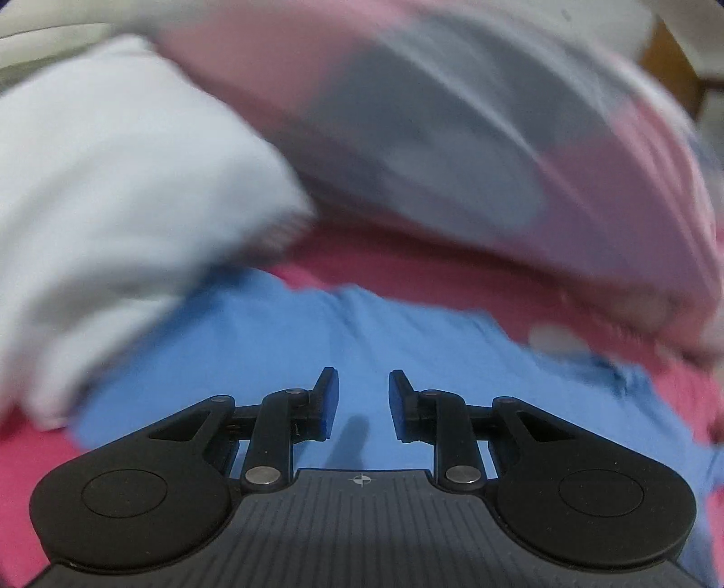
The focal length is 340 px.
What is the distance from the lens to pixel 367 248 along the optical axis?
0.332m

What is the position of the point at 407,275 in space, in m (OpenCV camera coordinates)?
(0.042, -0.022, 0.323)

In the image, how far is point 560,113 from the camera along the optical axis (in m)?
0.165

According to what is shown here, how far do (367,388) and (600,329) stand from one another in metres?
0.369

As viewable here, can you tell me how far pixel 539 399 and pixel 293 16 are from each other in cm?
34.7

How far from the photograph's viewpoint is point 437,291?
0.320 m

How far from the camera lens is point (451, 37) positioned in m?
0.161

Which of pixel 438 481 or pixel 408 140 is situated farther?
pixel 408 140

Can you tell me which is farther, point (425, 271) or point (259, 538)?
point (425, 271)

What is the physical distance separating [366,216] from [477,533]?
26.0 cm

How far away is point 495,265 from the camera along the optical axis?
37.4 cm

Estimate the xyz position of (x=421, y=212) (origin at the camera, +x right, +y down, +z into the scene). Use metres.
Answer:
(0.045, -0.067, 0.256)

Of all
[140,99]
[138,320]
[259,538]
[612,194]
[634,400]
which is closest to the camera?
[259,538]

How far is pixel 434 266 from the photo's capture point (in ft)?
1.132

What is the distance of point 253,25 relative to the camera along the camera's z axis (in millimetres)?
176

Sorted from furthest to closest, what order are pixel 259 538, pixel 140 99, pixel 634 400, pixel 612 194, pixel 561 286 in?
1. pixel 561 286
2. pixel 634 400
3. pixel 612 194
4. pixel 140 99
5. pixel 259 538

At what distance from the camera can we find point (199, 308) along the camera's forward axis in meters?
0.202

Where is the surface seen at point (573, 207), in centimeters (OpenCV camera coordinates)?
(15.1, -6.6, 20.5)

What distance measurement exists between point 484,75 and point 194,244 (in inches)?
7.70

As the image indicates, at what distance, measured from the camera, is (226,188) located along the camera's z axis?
6.55 inches

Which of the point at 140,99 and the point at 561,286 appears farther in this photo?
the point at 561,286

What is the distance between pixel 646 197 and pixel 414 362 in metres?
0.214

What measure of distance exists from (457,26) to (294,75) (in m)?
0.116
